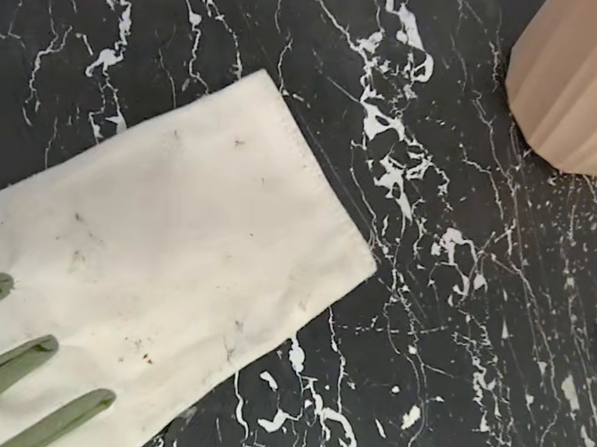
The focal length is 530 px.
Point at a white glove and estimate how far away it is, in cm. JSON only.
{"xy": [134, 271], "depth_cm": 26.5}
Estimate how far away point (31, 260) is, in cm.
25.3
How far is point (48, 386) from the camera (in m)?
0.24
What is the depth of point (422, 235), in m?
0.32
